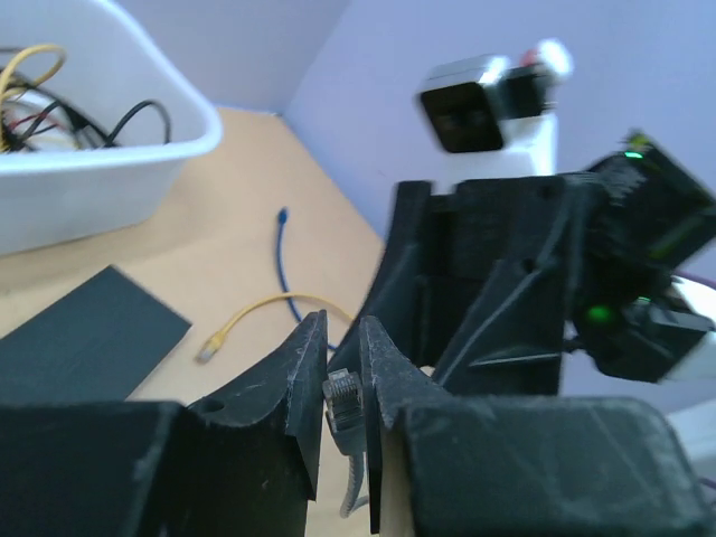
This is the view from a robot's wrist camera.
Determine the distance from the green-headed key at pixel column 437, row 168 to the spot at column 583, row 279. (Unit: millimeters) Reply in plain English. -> I can't find the green-headed key in this picture.
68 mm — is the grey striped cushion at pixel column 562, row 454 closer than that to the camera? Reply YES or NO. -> I can't find the grey striped cushion in this picture.
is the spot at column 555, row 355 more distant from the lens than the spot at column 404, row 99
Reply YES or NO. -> NO
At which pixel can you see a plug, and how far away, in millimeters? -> column 344, row 398, 134 mm
